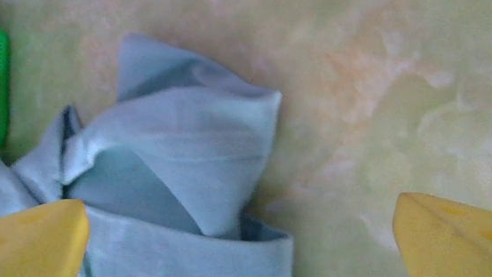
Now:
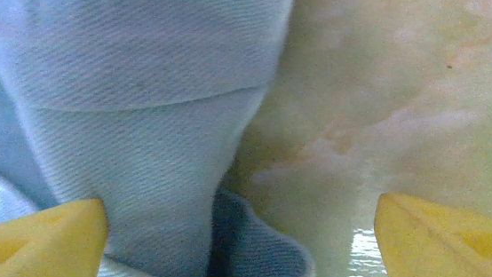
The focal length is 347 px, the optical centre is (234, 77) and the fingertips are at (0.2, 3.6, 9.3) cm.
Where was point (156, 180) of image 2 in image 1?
[223, 191]
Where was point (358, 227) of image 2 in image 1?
[316, 224]
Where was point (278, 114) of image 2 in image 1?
[275, 172]
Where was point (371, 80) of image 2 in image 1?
[313, 152]
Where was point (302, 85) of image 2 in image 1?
[284, 156]
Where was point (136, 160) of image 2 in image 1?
[215, 181]
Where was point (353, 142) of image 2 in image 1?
[308, 181]
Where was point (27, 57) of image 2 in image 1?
[176, 139]
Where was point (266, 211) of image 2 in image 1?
[273, 224]
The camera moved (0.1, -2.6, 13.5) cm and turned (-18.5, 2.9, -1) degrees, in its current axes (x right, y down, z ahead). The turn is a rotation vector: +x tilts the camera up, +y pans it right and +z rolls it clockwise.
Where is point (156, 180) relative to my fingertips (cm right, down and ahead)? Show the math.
Match in image 1: (223, 191)
Lens distortion: small
With the camera's turn undone = (223, 191) rotated by (18.5, -2.9, 1) degrees = (205, 75)
Parallax in y = 75 - 180 = -105 px
Pixels from centre = 75 - 77 = -2 px
Depth = (focal length * move down - pixels from centre * move ahead) / parallax = (347 * (-2.6) - (-2) * 13.5) / (-105) = (-902.2 - (-27)) / (-105) = -875.2 / (-105) = 8.3 cm
Right of the camera = (x - centre x) * depth / focal length = (156 - 234) * 8.3 / 347 = -1.9 cm
Down from the camera = (y - centre y) * depth / focal length = (180 - 77) * 8.3 / 347 = 2.5 cm
From the fingertips = (right, down, depth) - fingertips = (-1.9, 2.5, 8.3) - (0.2, 3.6, 9.3) = (-2.1, -1.1, -1.0) cm
Is that point where the fingertips would close? maybe
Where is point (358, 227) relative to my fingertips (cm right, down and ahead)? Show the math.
Match in image 1: (316, 224)
Lens distortion: small
With the camera's turn undone = (316, 224) rotated by (18.5, -2.9, 1) degrees = (291, 104)
Parallax in y = 104 - 227 = -123 px
Pixels from centre = 104 - 77 = 27 px
Depth = (focal length * move down - pixels from centre * move ahead) / parallax = (347 * (-2.6) - 27 * 13.5) / (-123) = (-902.2 - 364.5) / (-123) = -1266.7 / (-123) = 10.3 cm
Right of the camera = (x - centre x) * depth / focal length = (358 - 234) * 10.3 / 347 = 3.7 cm
Down from the camera = (y - centre y) * depth / focal length = (227 - 77) * 10.3 / 347 = 4.5 cm
From the fingertips = (right, down, depth) - fingertips = (3.7, 4.5, 10.3) - (0.2, 3.6, 9.3) = (3.5, 0.9, 1.0) cm
Is that point where the fingertips would close? maybe
